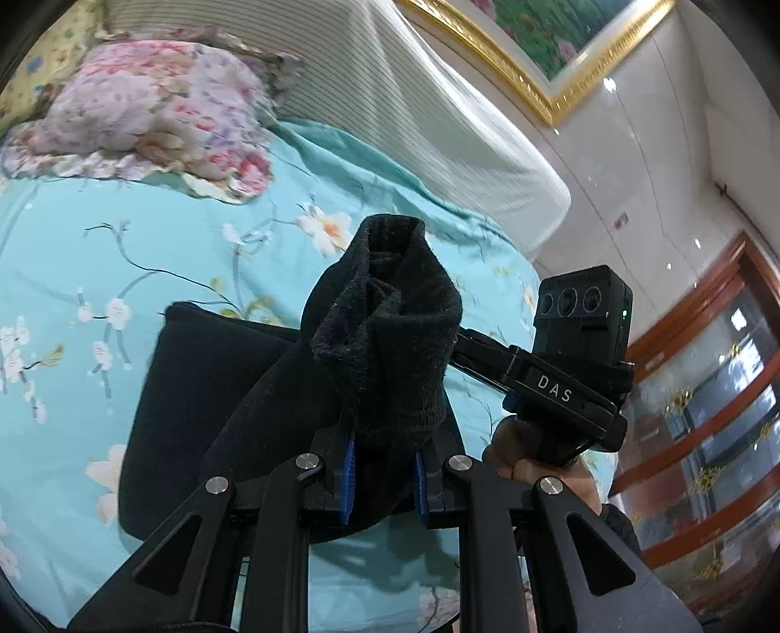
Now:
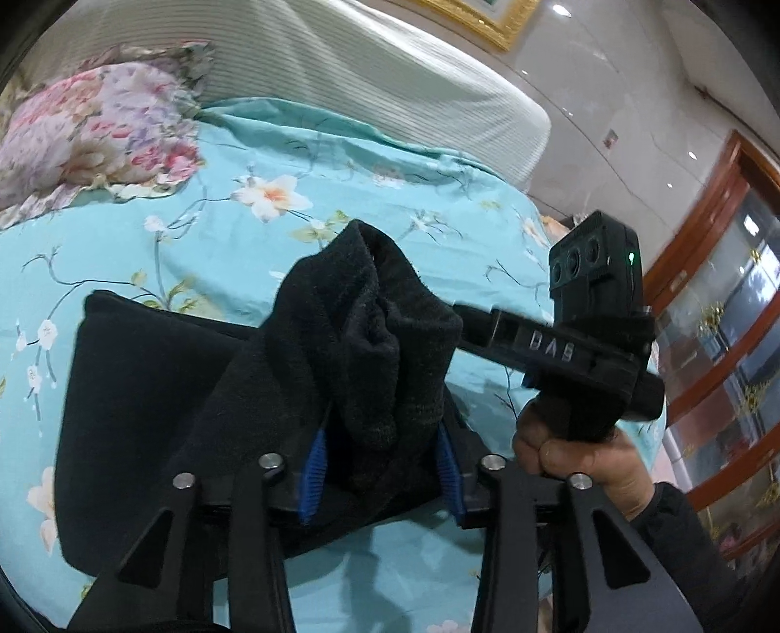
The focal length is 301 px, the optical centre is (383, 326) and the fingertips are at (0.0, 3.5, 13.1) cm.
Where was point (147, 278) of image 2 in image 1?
[227, 288]
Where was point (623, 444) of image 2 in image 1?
[583, 472]
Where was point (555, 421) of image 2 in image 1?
[528, 444]
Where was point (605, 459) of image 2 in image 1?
[567, 481]
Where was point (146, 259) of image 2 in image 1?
[224, 267]
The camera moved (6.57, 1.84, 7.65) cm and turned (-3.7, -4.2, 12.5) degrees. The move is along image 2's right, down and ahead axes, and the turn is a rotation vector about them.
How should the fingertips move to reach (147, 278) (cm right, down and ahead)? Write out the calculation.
Match in image 1: (227, 288)
Lens distortion: too large to triangulate
Depth by eye ≈ 20.6 cm
Right of the camera ≈ -21.1 cm
Down from the camera ≈ -4.3 cm
From the fingertips = (right, down, depth) - fingertips = (-21.1, -4.3, 20.6) - (0.0, 3.5, 13.1) = (-21.1, -7.8, 7.5) cm
Would closing now pinch that exact spot? no
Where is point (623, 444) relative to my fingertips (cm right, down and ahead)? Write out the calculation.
Match in image 1: (583, 472)
Lens distortion: too large to triangulate
Depth by eye ≈ 13.2 cm
Right of the camera ≈ 15.0 cm
Down from the camera ≈ 7.4 cm
From the fingertips = (right, down, depth) - fingertips = (15.0, 7.4, 13.2) - (0.0, 3.5, 13.1) = (15.0, 3.9, 0.1) cm
Would closing now pinch that exact spot? no
